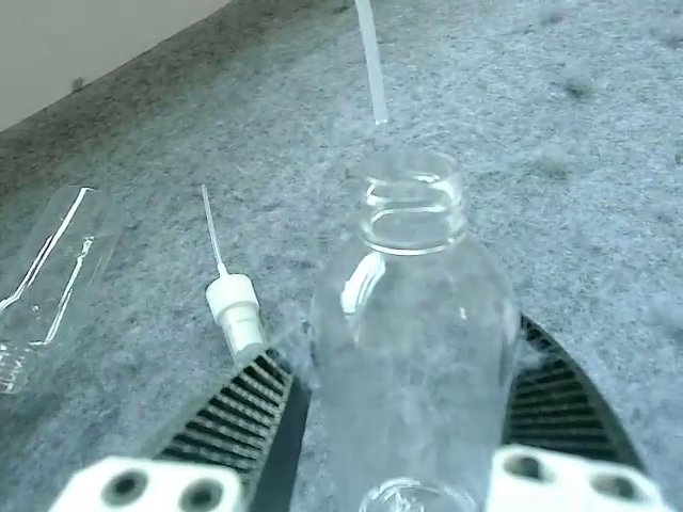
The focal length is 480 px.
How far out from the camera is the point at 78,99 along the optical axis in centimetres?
41.7

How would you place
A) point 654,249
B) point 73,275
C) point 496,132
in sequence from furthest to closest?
point 496,132 → point 73,275 → point 654,249

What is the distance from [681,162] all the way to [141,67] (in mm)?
424

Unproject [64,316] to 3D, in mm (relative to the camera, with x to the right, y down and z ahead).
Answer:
(-148, 33, 259)

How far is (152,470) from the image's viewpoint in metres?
0.08

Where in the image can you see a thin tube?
[370, 64]

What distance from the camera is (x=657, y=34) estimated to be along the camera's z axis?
0.36m

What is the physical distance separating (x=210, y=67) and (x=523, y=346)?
0.40 m

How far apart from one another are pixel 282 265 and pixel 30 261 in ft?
0.52

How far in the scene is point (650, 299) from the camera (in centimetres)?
21.6

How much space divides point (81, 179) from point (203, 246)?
0.13 metres

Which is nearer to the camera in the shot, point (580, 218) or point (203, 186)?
point (580, 218)

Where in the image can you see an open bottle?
(411, 320)

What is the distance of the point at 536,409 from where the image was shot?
0.09 meters

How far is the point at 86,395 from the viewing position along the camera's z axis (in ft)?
0.74

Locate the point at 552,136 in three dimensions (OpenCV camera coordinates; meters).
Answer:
(0.131, -0.074, 0.299)

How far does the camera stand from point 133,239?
0.29 m

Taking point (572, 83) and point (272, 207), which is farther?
point (572, 83)

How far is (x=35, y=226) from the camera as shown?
0.31m
